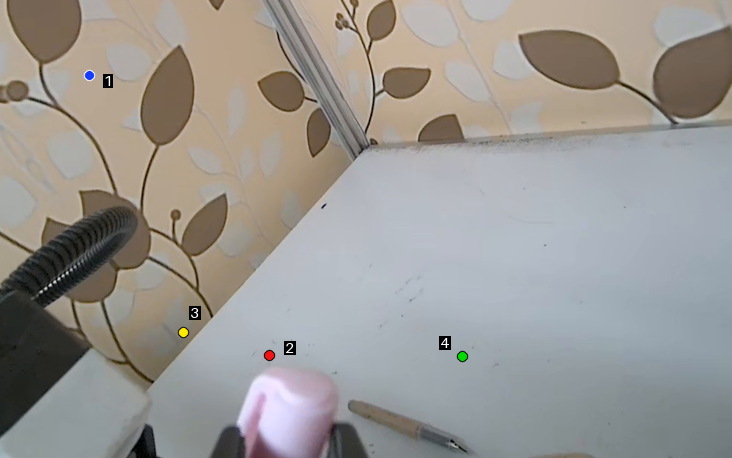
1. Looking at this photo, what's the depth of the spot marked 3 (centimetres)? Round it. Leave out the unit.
79
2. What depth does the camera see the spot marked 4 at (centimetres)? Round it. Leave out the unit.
47
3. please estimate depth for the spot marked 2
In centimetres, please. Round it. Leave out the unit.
61
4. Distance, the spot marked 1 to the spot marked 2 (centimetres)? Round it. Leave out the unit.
45
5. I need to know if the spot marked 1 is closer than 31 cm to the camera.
No
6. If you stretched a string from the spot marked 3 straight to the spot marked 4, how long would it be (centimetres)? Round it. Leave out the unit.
50
